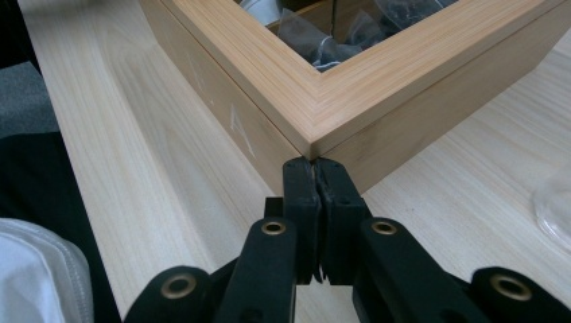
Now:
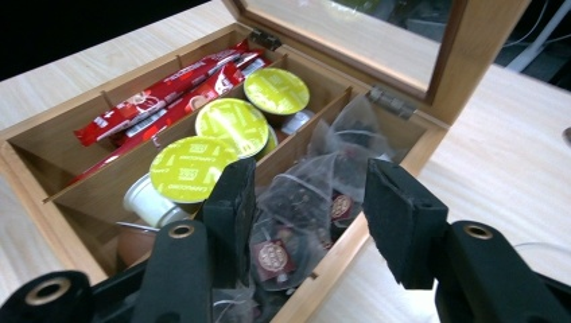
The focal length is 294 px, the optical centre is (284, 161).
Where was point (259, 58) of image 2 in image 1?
out of view
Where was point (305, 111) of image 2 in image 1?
out of view
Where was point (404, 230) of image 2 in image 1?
on the gripper
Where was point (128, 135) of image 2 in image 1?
out of view
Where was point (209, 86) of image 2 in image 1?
out of view
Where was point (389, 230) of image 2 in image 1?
on the gripper
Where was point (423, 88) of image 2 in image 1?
out of view
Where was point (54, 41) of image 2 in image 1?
out of view
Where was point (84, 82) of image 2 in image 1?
out of view
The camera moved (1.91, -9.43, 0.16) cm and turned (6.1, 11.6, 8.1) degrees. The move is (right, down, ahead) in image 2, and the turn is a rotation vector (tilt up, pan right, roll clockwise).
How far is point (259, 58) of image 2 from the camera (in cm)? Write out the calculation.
Same point in image 1: out of view, so can't triangulate
Estimated depth ≈ 26.7 cm
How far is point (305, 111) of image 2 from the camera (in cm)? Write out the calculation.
Same point in image 1: out of view, so can't triangulate
Estimated depth ≈ 27.2 cm
